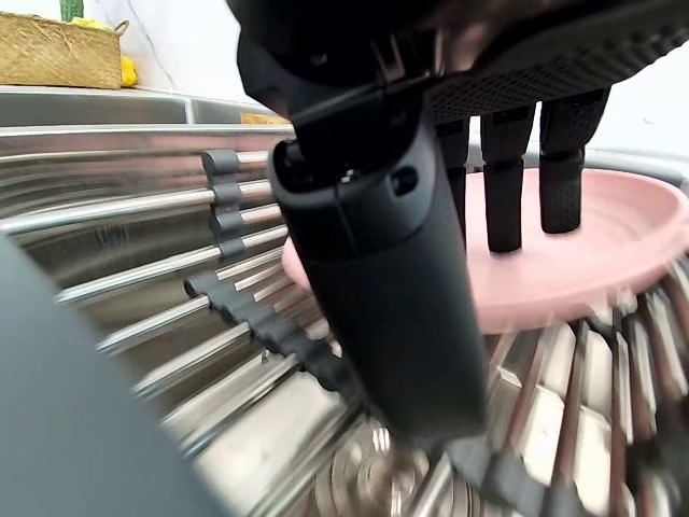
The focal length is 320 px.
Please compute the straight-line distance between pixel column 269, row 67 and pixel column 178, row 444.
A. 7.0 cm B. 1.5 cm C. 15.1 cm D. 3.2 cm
A
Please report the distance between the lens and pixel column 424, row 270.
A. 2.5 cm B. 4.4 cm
B
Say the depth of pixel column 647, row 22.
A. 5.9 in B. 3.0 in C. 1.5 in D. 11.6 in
C
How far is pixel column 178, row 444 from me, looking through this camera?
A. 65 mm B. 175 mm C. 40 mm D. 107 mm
A
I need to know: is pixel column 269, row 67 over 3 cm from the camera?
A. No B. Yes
B
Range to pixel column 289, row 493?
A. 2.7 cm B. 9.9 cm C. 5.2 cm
B
